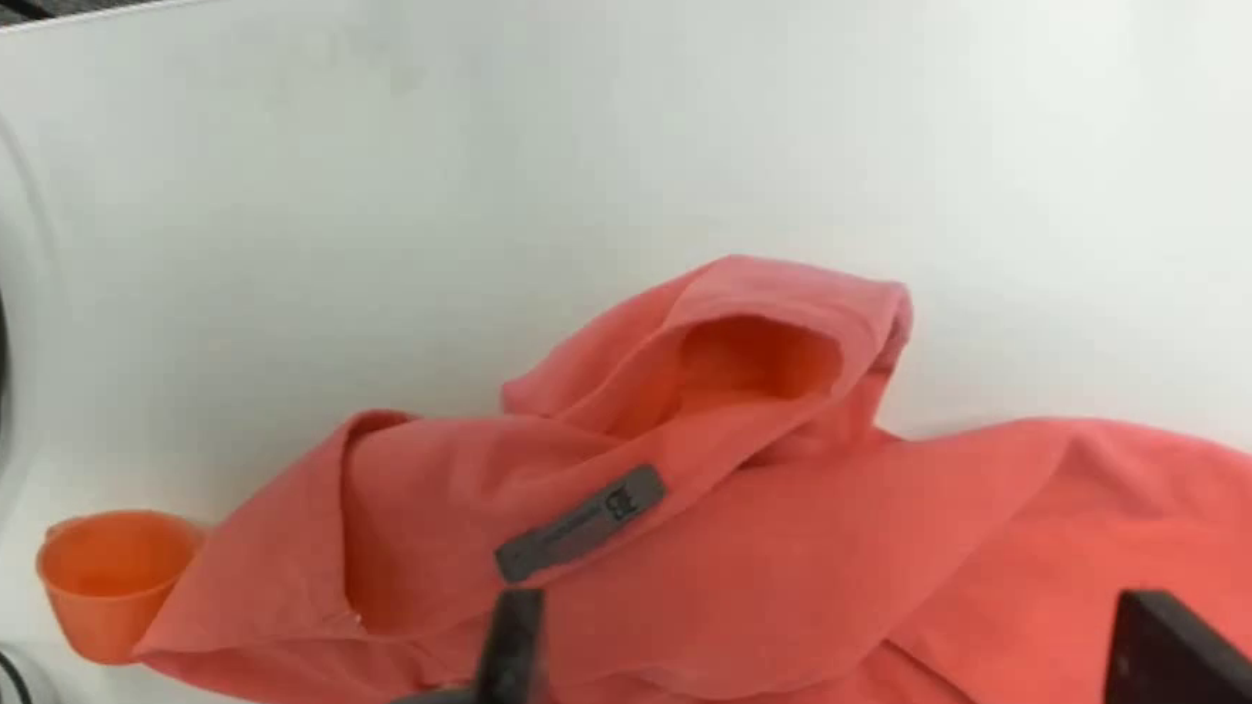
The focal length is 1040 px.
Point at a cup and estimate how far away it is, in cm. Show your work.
Location: (95, 623)
Opposite edges: (67, 640), (139, 511)
Size in the image = √((139 - 67)² + (640 - 511)²) = 148 px
Actual size ≈ 5.8 cm
Depth = focal length · actual size / size in the image = 1040 · 5.8 / 148 = 40.8 cm
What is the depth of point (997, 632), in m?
0.379
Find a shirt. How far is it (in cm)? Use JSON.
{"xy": [886, 542], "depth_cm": 35.3}
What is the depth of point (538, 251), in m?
0.381
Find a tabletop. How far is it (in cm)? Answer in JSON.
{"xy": [277, 259], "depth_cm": 39.4}
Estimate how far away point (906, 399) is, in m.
0.383
